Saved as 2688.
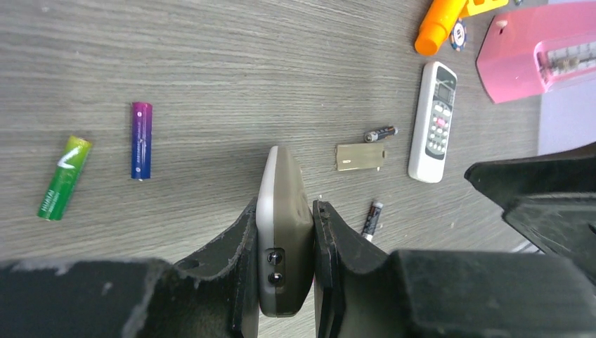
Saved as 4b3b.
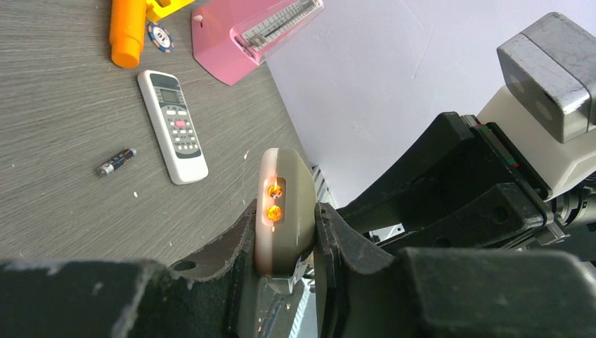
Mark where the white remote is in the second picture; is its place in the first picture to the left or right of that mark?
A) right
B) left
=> A)
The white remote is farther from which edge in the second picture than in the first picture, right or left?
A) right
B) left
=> A)
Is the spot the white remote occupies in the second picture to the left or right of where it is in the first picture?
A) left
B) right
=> A)
